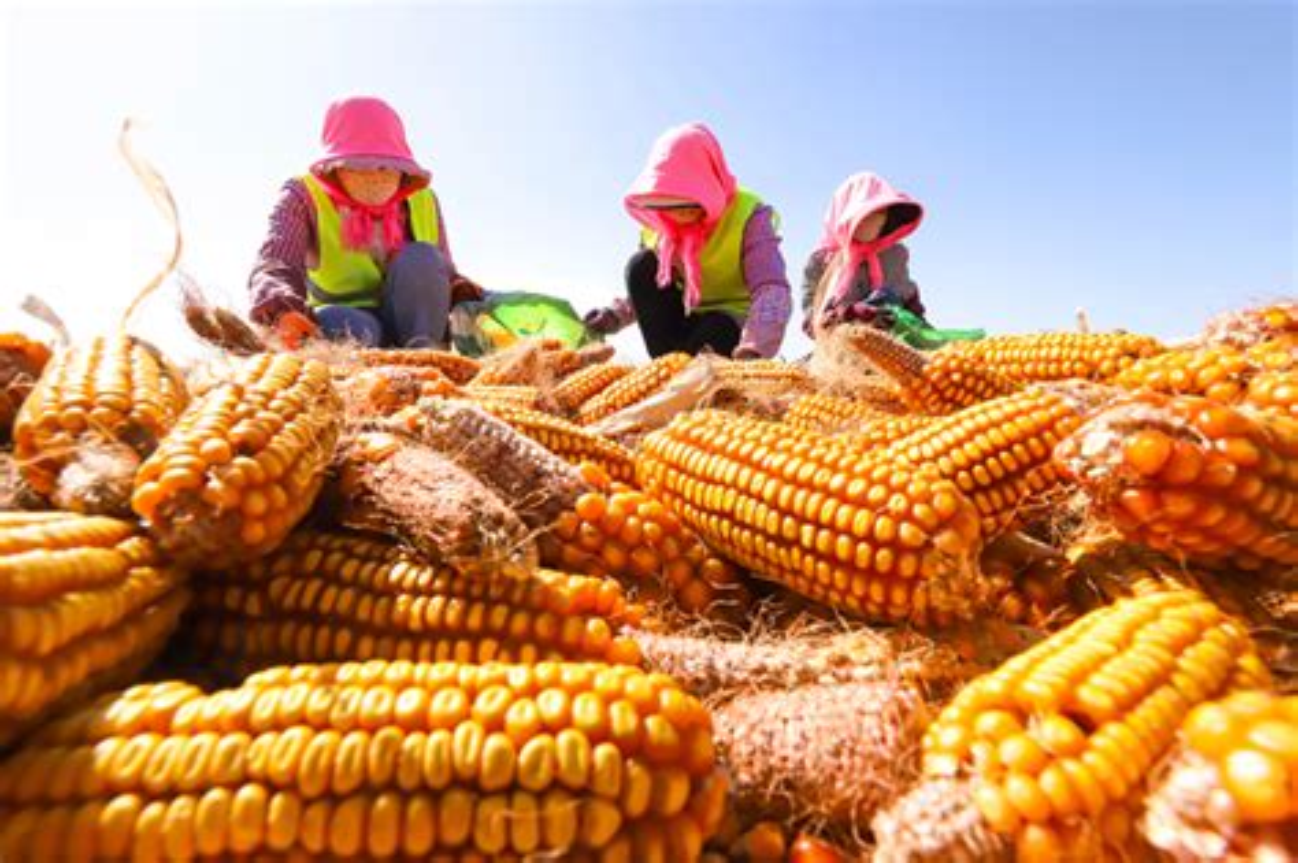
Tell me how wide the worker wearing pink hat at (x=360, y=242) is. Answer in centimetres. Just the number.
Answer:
52.3
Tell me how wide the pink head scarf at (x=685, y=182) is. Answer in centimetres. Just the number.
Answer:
31.0
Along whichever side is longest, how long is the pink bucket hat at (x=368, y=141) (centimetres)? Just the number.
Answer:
33.2
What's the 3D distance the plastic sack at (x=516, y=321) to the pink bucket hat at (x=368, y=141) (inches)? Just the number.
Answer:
29.1
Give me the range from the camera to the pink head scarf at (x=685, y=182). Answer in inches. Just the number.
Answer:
109.0
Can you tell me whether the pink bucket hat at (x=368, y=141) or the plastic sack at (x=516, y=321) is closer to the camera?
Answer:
pink bucket hat
